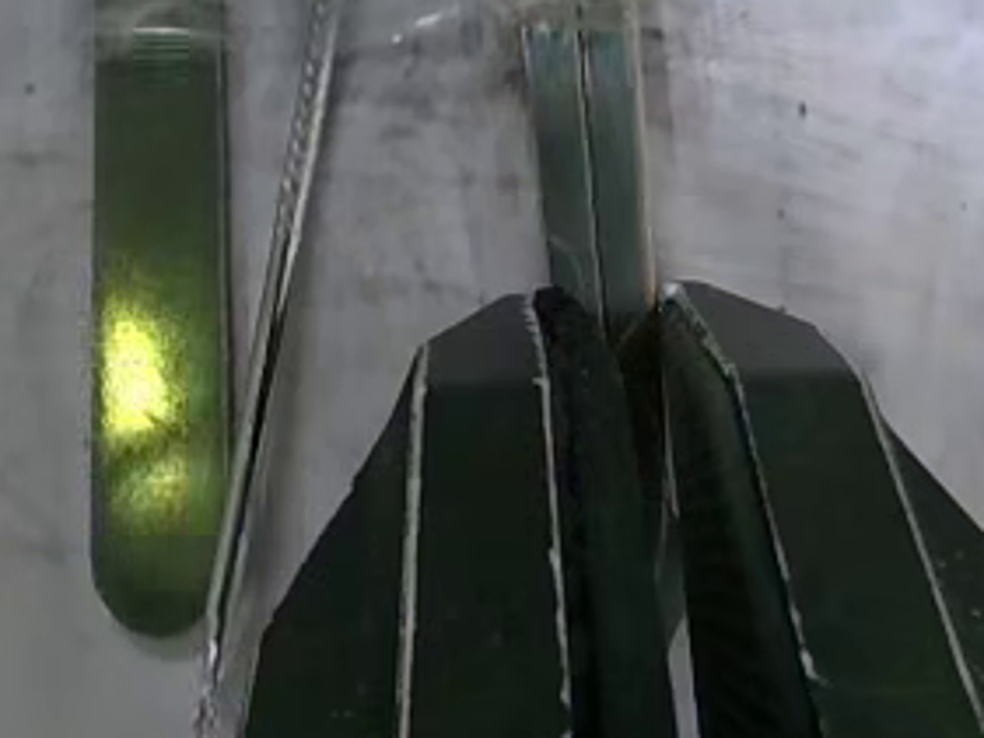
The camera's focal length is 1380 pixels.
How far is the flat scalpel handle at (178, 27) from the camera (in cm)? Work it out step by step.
Real size ≈ 1.1 cm
Opposite edges: (96, 27), (225, 27)
Size in the image = 225 - 96 = 129 px
Distance from the camera = focal length × real size / size in the image = 1380 × 1.1 / 129 = 11.8 cm
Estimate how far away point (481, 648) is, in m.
0.06
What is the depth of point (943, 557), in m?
0.07
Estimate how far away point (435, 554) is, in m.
0.07
